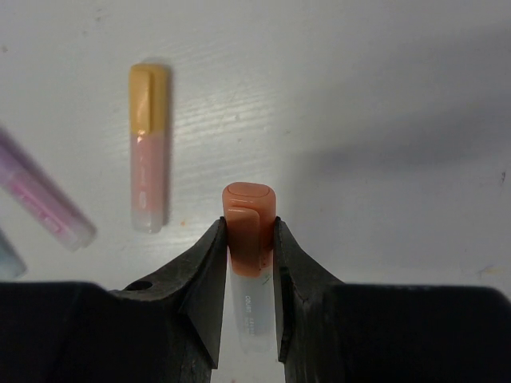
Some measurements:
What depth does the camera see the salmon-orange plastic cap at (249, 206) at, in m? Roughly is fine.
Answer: Roughly 0.13 m.
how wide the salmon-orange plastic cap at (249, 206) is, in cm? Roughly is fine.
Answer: 2 cm wide.
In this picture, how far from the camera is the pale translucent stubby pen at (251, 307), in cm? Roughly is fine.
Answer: That's 17 cm.
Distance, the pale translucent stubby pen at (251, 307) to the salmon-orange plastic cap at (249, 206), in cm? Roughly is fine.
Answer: Approximately 7 cm.
